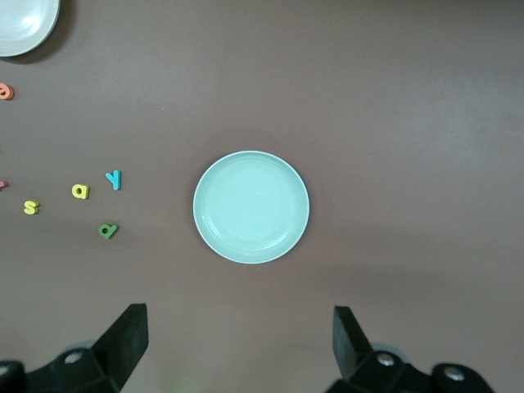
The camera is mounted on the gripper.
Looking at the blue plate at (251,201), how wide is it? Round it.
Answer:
It measures about 8in.
